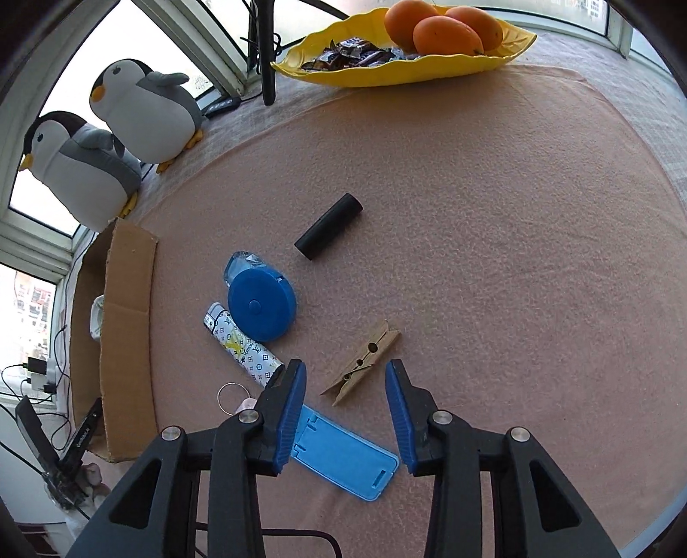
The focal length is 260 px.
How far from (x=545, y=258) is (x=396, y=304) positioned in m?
0.11

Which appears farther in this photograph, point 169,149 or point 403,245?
point 169,149

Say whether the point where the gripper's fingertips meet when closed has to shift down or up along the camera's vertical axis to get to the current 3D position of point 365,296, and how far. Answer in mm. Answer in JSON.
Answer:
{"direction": "up", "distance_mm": 38}

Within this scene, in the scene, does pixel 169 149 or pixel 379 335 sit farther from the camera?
pixel 169 149

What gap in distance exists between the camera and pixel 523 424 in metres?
0.12

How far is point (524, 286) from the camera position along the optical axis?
0.14m

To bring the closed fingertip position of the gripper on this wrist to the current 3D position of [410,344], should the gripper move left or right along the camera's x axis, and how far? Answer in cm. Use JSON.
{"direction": "right", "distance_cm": 3.8}

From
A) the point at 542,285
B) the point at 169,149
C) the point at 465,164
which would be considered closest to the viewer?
the point at 542,285

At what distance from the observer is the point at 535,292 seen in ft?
0.44

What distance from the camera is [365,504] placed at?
134 millimetres

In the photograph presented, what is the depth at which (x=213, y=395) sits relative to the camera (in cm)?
18.7

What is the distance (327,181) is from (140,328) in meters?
0.24

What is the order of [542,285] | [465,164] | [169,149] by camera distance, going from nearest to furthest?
1. [542,285]
2. [465,164]
3. [169,149]

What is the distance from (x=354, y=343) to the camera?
0.534ft

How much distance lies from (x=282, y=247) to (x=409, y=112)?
0.17 metres

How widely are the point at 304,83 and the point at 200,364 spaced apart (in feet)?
1.15

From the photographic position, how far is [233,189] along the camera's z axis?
0.23 metres

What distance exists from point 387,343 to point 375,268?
1.99 inches

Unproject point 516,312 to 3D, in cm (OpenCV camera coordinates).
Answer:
(10.3, 0.9, 13.5)

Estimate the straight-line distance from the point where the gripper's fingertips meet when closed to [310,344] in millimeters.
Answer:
49

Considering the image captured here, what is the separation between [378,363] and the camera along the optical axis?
0.15 m

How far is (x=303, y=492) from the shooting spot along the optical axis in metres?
0.15

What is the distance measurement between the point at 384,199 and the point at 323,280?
73mm

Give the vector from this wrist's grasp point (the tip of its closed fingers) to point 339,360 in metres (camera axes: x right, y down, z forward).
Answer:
(-0.004, 0.003, 0.034)

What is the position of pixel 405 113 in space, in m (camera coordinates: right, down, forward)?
(0.055, -0.168, 0.194)

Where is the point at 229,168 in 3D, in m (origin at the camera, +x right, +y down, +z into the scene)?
(-0.128, -0.143, 0.248)
